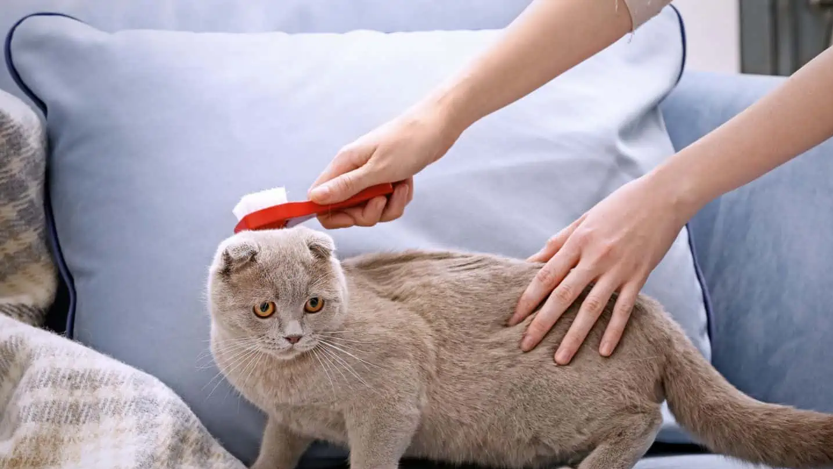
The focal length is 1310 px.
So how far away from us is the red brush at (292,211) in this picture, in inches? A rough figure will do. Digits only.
45
